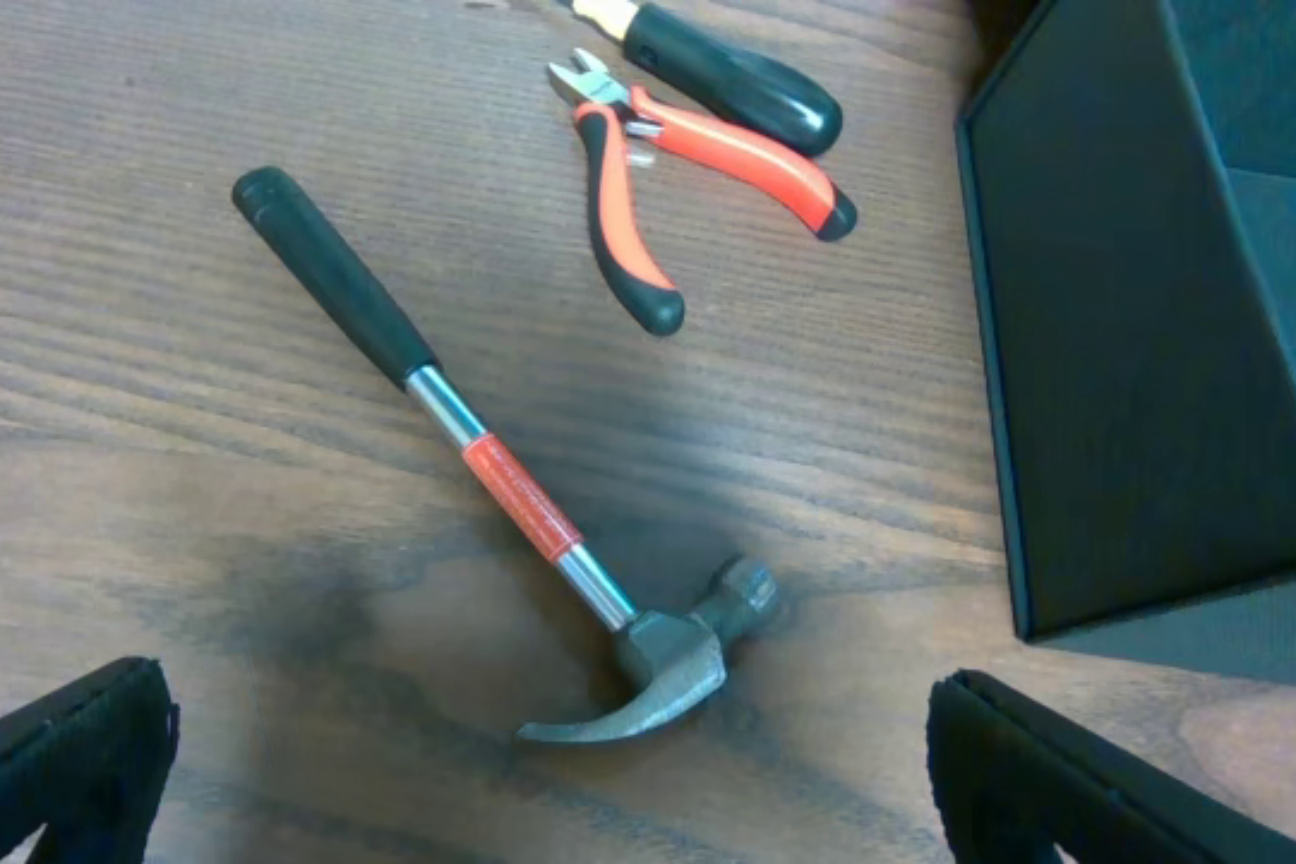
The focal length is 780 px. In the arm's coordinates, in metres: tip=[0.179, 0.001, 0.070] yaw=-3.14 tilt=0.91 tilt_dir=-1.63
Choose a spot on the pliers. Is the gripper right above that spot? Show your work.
Pliers: at (615, 109)
Where the gripper would land: (516, 753)
Offset right in the image ≈ 0.024 m
Offset up in the image ≈ 0.186 m
Image right, in the arm's axes = (cos(yaw), sin(yaw)) = (cos(-3.14), sin(-3.14)) = (-1.000, -0.002)
Image up, in the arm's axes = (-sin(yaw), cos(yaw)) = (0.002, -1.000)
Move = offset right × image right + offset up × image up = 0.024 × (-1.000, -0.002) + 0.186 × (0.002, -1.000) = (-0.024, -0.186) m
Goal = tip + move = (0.179, 0.001) + (-0.024, -0.186) = (0.155, -0.185) m
Distance to move = √((-0.024)² + (-0.186)²) = 0.188 m
Lined up (within 0.02 m)? 0.188 ≥ 0.02, so no
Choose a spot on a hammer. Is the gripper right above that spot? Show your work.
Hammer: at (670, 646)
Where the gripper would land: (516, 753)
Offset right in the image ≈ 0.031 m
Offset up in the image ≈ 0.021 m
Image right, in the arm's axes = (cos(yaw), sin(yaw)) = (cos(-3.14), sin(-3.14)) = (-1.000, -0.002)
Image up, in the arm's axes = (-sin(yaw), cos(yaw)) = (0.002, -1.000)
Move = offset right × image right + offset up × image up = 0.031 × (-1.000, -0.002) + 0.021 × (0.002, -1.000) = (-0.031, -0.021) m
Goal = tip + move = (0.179, 0.001) + (-0.031, -0.021) = (0.148, -0.020) m
Distance to move = √((-0.031)² + (-0.021)²) = 0.037 m
Lined up (within 0.02 m)? 0.037 ≥ 0.02, so no
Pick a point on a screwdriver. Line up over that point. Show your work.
Screwdriver: at (745, 85)
Where the gripper would land: (516, 753)
Offset right in the image ≈ 0.064 m
Offset up in the image ≈ 0.195 m
Image right, in the arm's axes = (cos(yaw), sin(yaw)) = (cos(-3.14), sin(-3.14)) = (-1.000, -0.002)
Image up, in the arm's axes = (-sin(yaw), cos(yaw)) = (0.002, -1.000)
Move = offset right × image right + offset up × image up = 0.064 × (-1.000, -0.002) + 0.195 × (0.002, -1.000) = (-0.064, -0.195) m
Goal = tip + move = (0.179, 0.001) + (-0.064, -0.195) = (0.115, -0.194) m
Distance to move = √((-0.064)² + (-0.195)²) = 0.205 m
Lined up to begin with (within 0.02 m)? 0.205 ≥ 0.02, so no
